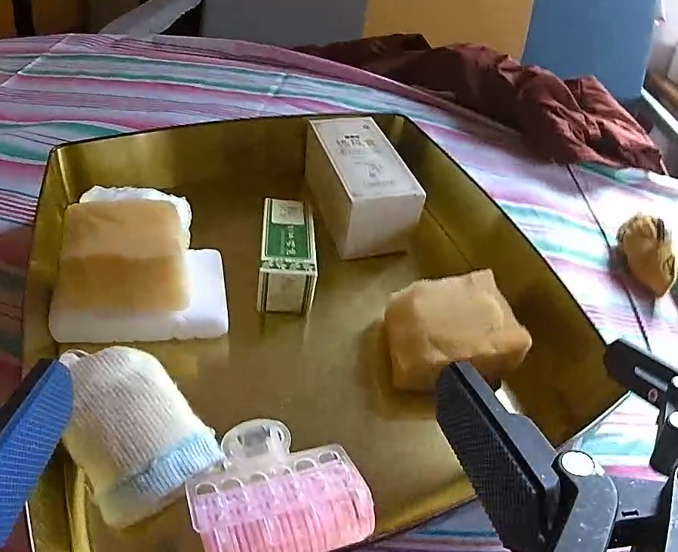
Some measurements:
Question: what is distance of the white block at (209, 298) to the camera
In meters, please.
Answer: Roughly 0.240 meters.

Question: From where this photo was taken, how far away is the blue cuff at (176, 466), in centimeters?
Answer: I'd estimate 15.6 centimeters.

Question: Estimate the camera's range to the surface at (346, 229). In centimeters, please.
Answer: Somewhere near 28.9 centimeters.

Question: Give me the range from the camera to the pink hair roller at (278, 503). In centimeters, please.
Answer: The camera is 15.6 centimeters from the pink hair roller at (278, 503).

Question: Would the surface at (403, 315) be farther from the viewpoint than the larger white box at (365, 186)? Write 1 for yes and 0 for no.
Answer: 0

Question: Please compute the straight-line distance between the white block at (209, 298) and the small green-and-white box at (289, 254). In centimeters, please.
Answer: It comes to 5.1 centimeters.

